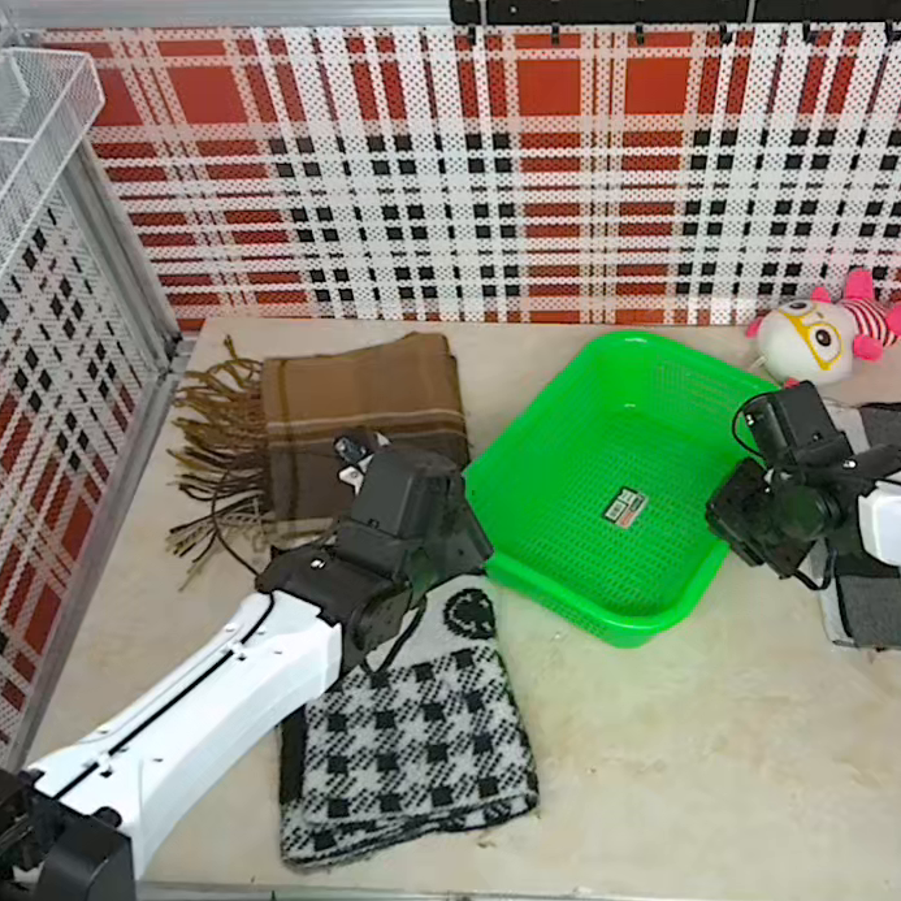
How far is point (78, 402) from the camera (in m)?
1.093
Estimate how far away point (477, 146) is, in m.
1.075
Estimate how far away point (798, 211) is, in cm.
116.0
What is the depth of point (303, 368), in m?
1.180
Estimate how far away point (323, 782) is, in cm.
82.9
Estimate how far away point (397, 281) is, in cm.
124.2
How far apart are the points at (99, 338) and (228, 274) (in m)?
0.173
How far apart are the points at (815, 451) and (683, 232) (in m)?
0.505
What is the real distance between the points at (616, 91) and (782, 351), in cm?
36.0
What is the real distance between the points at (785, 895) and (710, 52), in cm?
80.6
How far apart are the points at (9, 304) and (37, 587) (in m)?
0.293
